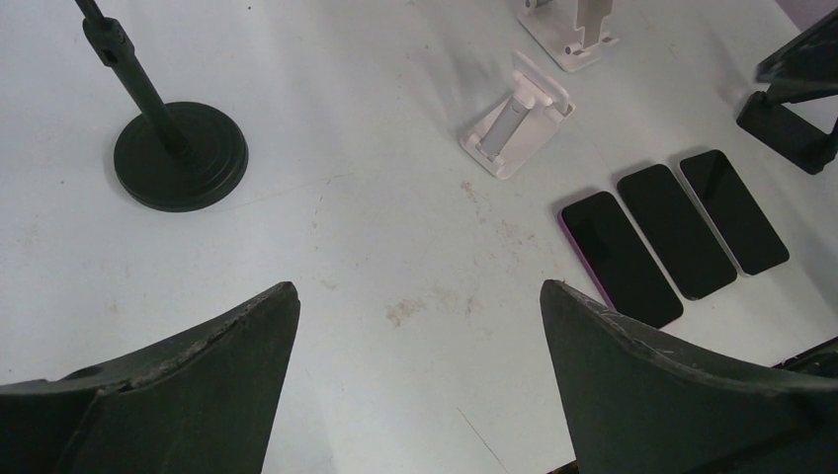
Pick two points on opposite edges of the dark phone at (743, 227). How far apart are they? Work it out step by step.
Real size ~ 14.4 cm
Opposite edges: (698, 155), (769, 268)
Size in pixels = sqrt((769 - 698)**2 + (268 - 155)**2) = 133 px
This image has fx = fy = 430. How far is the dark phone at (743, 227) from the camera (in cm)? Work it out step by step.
Depth = focal length * real size / size in pixels = 430 * 14.4 / 133 = 46.6 cm
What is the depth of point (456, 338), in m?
0.377
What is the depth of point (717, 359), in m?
0.078
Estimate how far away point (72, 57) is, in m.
0.419
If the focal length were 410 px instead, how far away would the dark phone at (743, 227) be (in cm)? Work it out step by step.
Depth = focal length * real size / size in pixels = 410 * 14.4 / 133 = 44.4 cm
